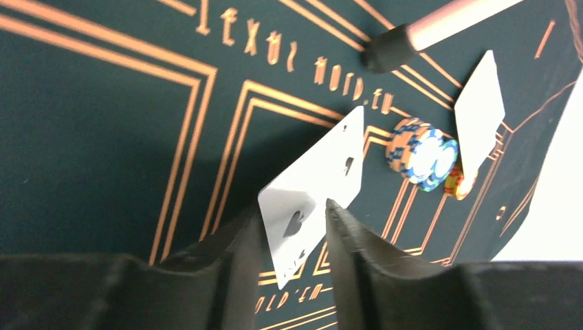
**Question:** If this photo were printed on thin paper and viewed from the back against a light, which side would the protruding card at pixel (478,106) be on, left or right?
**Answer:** left

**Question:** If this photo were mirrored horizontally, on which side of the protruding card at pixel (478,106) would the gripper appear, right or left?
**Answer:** right

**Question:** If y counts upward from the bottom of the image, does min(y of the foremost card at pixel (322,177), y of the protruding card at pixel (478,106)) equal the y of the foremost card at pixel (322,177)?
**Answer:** yes

